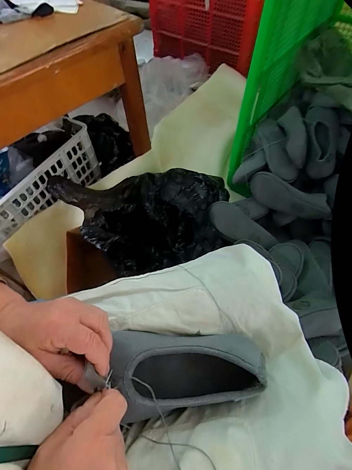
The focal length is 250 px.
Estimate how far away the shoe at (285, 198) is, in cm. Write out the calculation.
Edges: (250, 183), (331, 214)
Real size across the view ≈ 26.0 cm
Apparent size = sqrt((331 - 250)^2 + (214 - 183)^2) = 87 px
Depth = focal length * real size / apparent size = 250 * 26.0 / 87 = 74.7 cm
